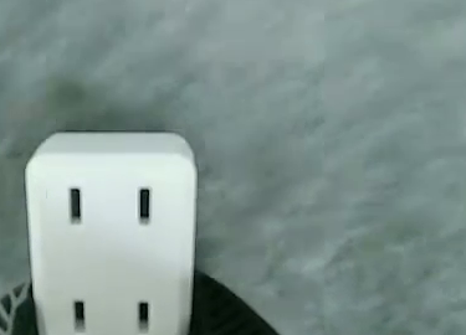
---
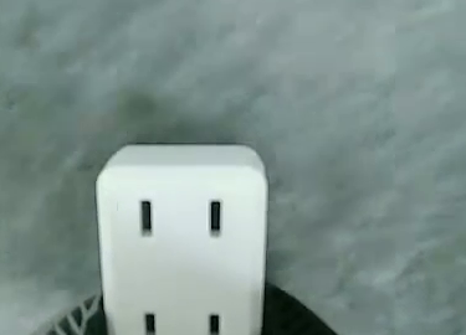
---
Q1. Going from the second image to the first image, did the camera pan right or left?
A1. right

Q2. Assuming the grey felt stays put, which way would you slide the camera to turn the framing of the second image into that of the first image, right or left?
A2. right

